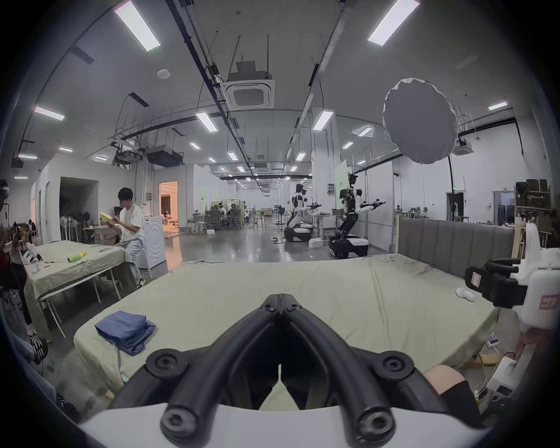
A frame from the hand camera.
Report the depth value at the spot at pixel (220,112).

373 centimeters

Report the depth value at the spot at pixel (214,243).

454 centimeters

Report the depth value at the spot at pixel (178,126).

624 centimeters

